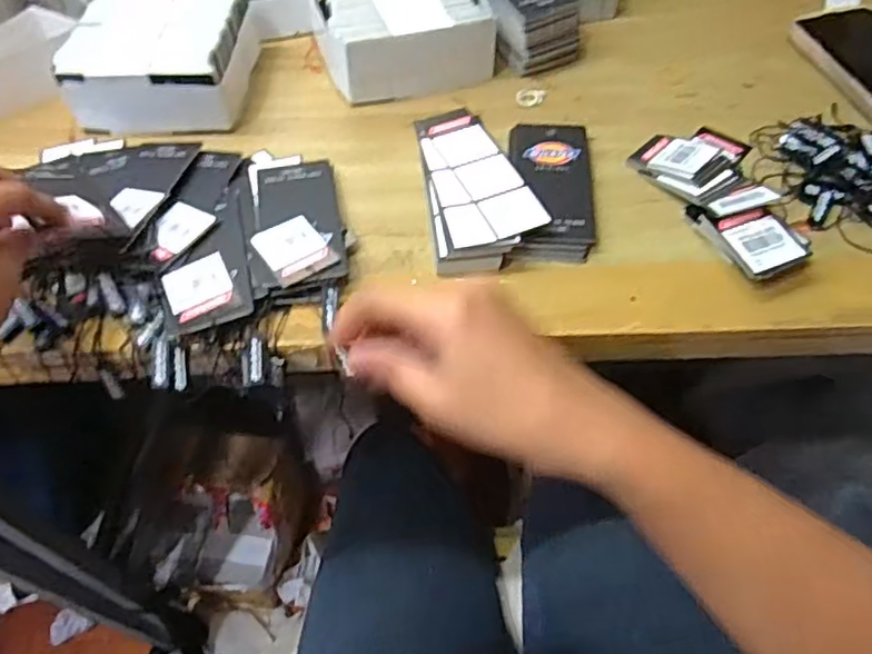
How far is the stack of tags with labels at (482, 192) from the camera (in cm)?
42.9
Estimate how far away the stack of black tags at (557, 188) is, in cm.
43.1
